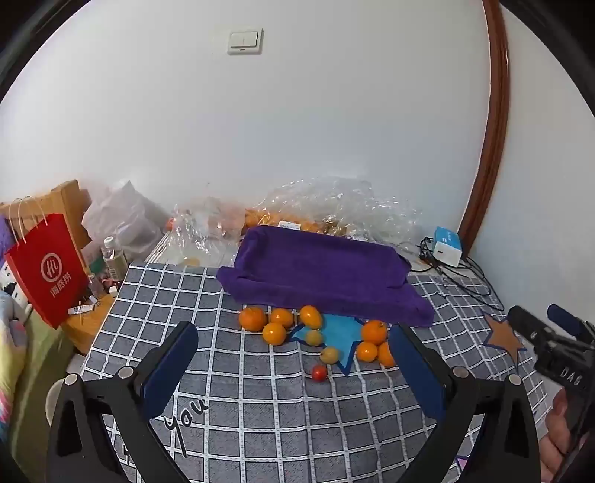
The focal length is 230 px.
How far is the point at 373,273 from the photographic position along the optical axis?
1.587 feet

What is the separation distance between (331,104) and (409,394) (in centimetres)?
64.2

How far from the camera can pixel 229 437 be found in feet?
0.64

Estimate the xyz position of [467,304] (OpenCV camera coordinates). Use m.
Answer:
(0.411, 0.110, 0.420)

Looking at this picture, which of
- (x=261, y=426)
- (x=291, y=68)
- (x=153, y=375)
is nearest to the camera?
(x=153, y=375)

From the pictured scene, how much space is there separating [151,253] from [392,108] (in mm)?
725

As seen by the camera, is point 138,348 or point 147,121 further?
point 147,121

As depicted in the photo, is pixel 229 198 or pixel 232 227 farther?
pixel 229 198

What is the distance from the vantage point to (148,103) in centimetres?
44.8

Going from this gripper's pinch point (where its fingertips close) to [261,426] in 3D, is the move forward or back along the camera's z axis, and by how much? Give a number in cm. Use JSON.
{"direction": "forward", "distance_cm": 8.3}

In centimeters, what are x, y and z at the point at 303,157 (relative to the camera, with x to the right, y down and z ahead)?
(2.6, -27.0, 57.3)

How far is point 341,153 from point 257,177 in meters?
0.24

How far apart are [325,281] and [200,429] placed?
1.119 feet

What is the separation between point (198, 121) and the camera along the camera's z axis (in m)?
0.50

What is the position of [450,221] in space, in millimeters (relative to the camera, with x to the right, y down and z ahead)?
(558, -129, 670)

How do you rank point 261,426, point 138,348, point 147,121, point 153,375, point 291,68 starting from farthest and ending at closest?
point 147,121 → point 291,68 → point 138,348 → point 261,426 → point 153,375

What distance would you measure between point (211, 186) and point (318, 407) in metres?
0.60

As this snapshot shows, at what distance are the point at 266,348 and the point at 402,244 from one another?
47.8 centimetres

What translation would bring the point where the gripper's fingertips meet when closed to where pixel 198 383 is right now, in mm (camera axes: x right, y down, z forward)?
(-123, 127, 114)

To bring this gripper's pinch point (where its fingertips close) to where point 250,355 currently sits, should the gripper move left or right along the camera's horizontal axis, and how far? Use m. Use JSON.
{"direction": "left", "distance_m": 0.061}

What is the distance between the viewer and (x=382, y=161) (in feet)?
1.88

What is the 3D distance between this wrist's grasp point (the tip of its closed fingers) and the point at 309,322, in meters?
0.22

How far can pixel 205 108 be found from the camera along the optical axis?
48.4cm

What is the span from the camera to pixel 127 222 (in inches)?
19.56

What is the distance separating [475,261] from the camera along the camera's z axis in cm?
62.9

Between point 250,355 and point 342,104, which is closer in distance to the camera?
point 250,355

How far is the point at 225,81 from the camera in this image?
44.5cm
